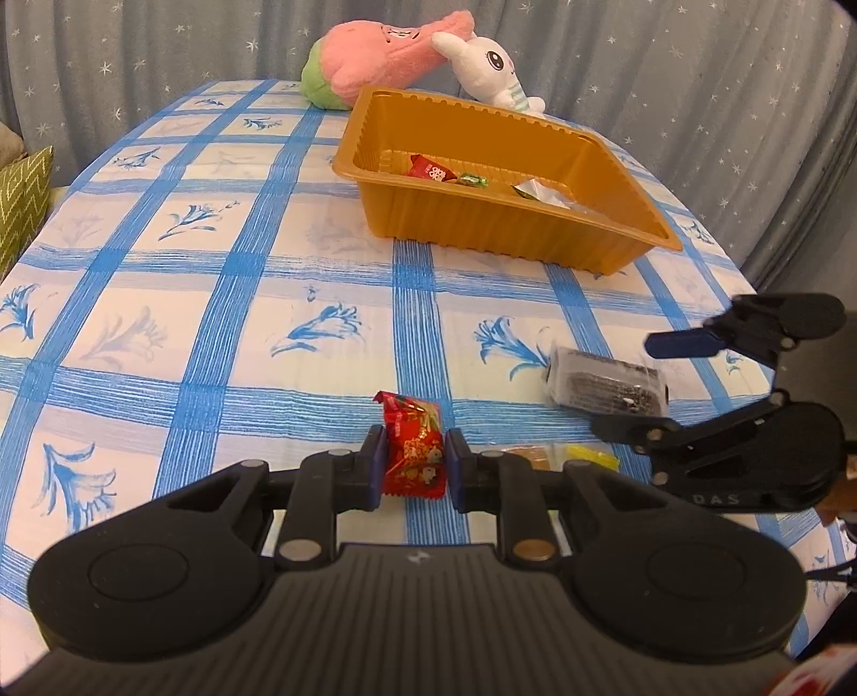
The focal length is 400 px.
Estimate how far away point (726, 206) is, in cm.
86.6
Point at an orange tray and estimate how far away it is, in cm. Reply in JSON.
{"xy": [513, 236], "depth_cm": 27.9}
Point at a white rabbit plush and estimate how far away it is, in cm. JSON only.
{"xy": [492, 68], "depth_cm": 40.9}
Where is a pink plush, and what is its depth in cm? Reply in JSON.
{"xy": [380, 54], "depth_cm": 40.4}
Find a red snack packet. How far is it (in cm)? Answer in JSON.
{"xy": [413, 449], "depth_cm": 14.1}
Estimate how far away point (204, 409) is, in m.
0.174
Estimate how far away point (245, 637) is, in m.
0.038
